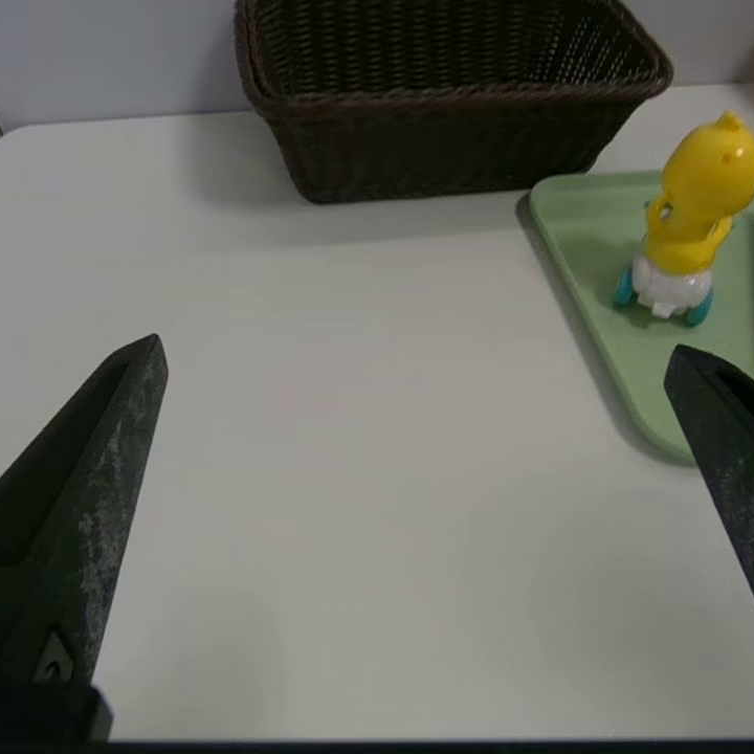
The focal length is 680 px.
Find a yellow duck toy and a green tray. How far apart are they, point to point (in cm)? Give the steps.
Yellow duck toy: at (714, 165), depth: about 36.0 cm
Green tray: at (584, 205), depth: about 51.4 cm
Gap in the image plane: about 2.7 cm
Depth gap = 51.4 - 36.0 = 15.4 cm
Straight-line distance = sqrt(gap in the image plane^2 + depth gap^2) = sqrt(2.7^2 + 15.4^2) = 15.6 cm
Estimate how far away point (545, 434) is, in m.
0.376
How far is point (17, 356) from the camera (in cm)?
41.4
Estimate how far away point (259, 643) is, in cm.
29.9
